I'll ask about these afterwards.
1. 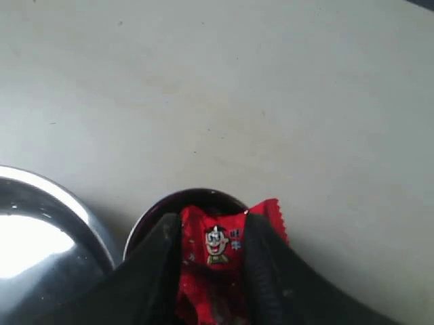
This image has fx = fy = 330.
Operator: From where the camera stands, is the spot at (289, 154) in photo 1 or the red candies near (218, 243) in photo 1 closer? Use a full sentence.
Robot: In the depth comparison of the spot at (289, 154) in photo 1 and the red candies near (218, 243) in photo 1, the closer one is the red candies near (218, 243) in photo 1.
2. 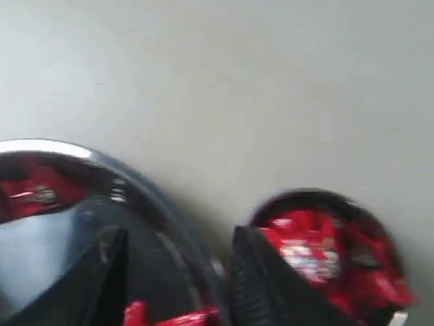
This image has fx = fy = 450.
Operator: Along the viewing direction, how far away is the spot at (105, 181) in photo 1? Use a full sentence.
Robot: Relative to the camera, the spot at (105, 181) in photo 1 sits at a depth of 24.4 cm.
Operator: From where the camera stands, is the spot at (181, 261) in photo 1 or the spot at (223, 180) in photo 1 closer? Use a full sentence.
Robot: Of the spot at (181, 261) in photo 1 and the spot at (223, 180) in photo 1, the camera is closer to the spot at (181, 261) in photo 1.
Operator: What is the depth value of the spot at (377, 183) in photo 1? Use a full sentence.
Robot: The spot at (377, 183) in photo 1 appears at a camera distance of 22.8 cm.
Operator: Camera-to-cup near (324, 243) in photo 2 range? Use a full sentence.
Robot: The estimated depth of the cup near (324, 243) in photo 2 from the camera is 19.0 cm.
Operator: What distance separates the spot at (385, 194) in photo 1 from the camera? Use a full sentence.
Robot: The scene depth at the spot at (385, 194) in photo 1 is 22.5 cm.
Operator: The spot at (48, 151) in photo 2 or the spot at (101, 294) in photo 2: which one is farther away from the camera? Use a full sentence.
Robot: Between the spot at (48, 151) in photo 2 and the spot at (101, 294) in photo 2, the one lying at greater depth is the spot at (48, 151) in photo 2.
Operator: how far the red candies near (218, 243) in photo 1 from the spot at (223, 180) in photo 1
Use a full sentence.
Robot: The distance of the red candies near (218, 243) in photo 1 from the spot at (223, 180) in photo 1 is about 10.9 cm.
